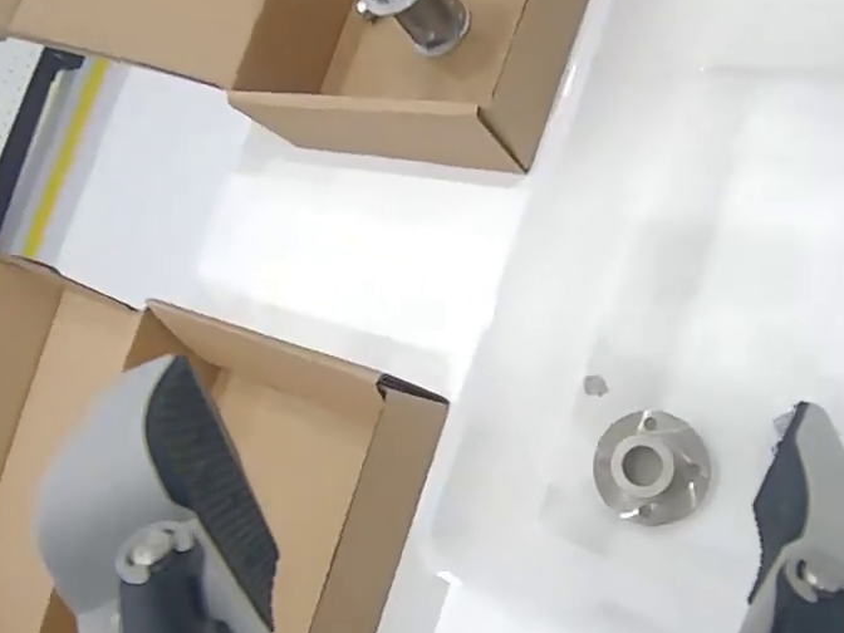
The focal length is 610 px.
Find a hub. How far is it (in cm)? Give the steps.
Pixel: (653, 471)
Edges: (645, 410), (658, 526)
Apparent span = sqrt((658 - 645)^2 + (526 - 410)^2) = 117 px
Physical span: about 5.6 cm
Depth = focal length * physical span / apparent span = 610 * 5.6 / 117 = 29.2 cm
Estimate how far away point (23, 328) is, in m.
0.518
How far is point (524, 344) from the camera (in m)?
0.340
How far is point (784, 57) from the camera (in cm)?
29.9
